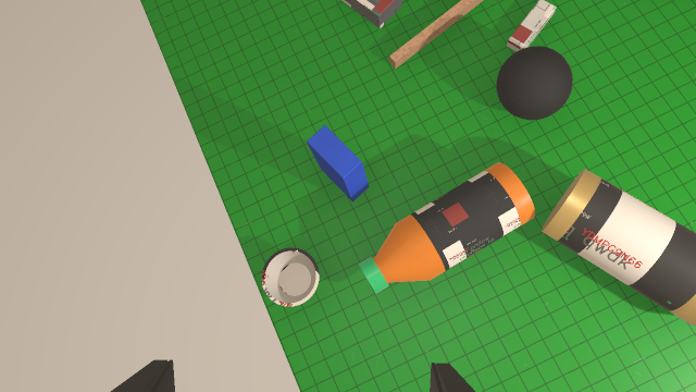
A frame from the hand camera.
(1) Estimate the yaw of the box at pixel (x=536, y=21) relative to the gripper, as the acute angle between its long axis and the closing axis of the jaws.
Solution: 52 degrees
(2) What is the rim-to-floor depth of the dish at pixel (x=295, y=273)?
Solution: 1.9cm
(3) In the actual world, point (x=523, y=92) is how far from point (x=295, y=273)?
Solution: 26.3cm
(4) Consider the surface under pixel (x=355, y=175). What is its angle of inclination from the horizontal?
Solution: 89 degrees
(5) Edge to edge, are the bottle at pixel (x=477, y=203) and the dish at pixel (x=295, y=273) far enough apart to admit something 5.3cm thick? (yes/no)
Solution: No
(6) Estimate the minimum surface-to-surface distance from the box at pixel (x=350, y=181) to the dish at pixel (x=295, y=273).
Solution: 6.5cm
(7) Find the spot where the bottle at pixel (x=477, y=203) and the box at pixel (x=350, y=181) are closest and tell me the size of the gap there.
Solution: 4.9cm
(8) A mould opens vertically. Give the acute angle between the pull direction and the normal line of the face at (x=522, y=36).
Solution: 0 degrees
